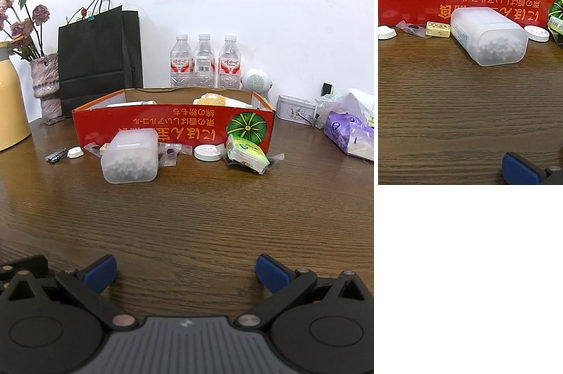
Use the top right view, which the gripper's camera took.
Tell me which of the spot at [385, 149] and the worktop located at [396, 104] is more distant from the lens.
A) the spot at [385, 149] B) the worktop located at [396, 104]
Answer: B
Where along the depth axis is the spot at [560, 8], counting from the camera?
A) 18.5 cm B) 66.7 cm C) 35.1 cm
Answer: C
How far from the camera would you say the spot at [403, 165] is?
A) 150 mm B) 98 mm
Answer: A
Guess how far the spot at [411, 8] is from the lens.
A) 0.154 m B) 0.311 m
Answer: B
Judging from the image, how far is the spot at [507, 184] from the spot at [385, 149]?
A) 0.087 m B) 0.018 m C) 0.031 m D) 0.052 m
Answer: A
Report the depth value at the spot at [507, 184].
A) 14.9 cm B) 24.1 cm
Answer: A
